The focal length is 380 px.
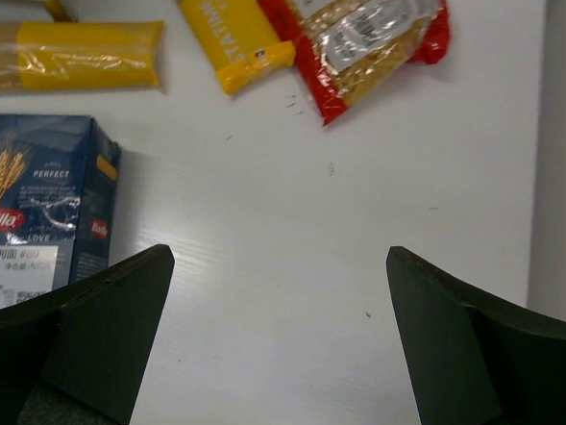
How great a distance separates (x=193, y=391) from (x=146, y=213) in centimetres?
18.1

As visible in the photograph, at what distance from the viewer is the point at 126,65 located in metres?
0.409

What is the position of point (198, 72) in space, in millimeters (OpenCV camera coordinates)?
(-98, -163, 437)

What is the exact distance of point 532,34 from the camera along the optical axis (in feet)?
1.580

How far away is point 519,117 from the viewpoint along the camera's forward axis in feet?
1.469

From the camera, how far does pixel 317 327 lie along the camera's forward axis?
37.6cm

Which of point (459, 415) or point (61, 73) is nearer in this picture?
point (459, 415)

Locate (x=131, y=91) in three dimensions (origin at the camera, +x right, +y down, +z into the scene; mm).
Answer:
(-172, -137, 427)

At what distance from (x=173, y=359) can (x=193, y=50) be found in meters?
0.341

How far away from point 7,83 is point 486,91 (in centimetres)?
55.1

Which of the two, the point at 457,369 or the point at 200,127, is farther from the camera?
the point at 200,127

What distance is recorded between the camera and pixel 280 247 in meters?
0.393

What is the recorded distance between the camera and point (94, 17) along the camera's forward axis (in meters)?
0.447

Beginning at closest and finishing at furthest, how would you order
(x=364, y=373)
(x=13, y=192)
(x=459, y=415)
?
(x=459, y=415) → (x=13, y=192) → (x=364, y=373)

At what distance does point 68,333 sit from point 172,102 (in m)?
0.382

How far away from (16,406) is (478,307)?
0.095 metres

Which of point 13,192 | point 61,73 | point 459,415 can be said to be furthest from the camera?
point 61,73

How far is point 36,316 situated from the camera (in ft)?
0.257

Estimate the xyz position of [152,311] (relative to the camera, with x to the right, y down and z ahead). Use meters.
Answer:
(-0.045, 0.034, 0.132)

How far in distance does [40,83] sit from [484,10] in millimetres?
553

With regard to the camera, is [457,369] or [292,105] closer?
[457,369]

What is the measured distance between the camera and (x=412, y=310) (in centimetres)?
11.8

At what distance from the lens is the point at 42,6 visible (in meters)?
0.449
